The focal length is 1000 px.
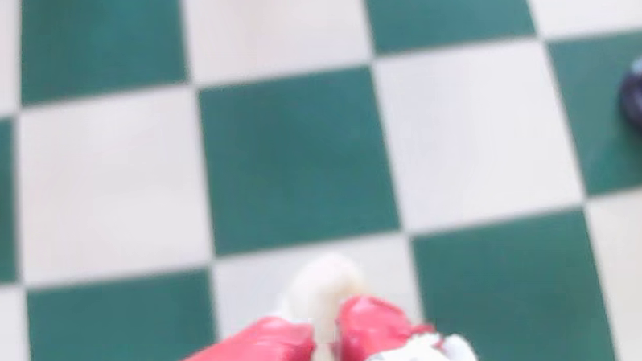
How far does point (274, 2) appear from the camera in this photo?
21.1 centimetres

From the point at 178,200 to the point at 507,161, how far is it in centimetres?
6.6

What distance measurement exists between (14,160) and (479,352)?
0.100 meters

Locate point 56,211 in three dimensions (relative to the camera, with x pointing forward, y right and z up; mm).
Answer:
(192, -52, -6)

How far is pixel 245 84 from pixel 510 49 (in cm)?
5.7

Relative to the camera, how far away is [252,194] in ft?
0.635

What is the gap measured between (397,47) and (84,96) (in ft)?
0.216

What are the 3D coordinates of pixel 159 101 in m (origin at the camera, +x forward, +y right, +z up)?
(0.201, -0.033, 0.016)

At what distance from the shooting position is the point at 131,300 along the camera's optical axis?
0.607 ft

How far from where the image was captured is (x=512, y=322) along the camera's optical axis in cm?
18.4

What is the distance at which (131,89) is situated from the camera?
0.202 m

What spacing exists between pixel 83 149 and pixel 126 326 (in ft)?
0.127

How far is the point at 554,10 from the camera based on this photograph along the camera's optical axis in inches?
8.32

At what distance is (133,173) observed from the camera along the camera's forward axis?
195 mm

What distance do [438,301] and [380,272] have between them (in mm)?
12

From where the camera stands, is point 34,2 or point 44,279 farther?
point 34,2

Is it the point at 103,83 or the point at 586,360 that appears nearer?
the point at 586,360

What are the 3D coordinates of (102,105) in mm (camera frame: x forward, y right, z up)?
(201, -45, 15)

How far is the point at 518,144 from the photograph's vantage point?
19.8 centimetres

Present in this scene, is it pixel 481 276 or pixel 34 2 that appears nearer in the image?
pixel 481 276

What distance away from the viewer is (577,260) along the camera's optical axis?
18.9cm
